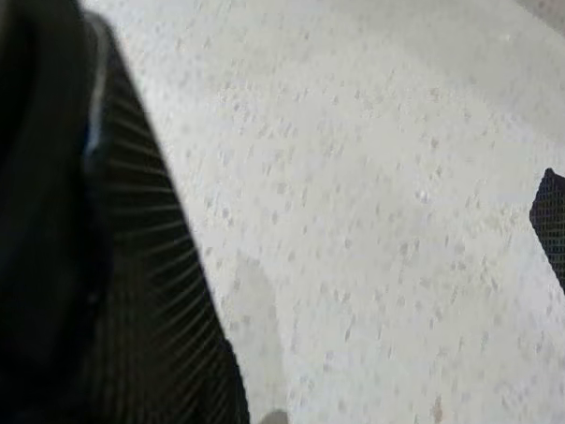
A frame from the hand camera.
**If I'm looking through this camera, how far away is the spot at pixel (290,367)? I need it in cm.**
22.4cm.

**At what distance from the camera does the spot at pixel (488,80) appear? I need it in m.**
0.351m.

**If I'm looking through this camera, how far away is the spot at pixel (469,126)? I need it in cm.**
32.4cm.

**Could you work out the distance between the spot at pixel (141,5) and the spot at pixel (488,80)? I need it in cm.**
20.4cm.

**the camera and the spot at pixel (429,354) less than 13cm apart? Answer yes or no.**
No.

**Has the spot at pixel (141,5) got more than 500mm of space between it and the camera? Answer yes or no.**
No.

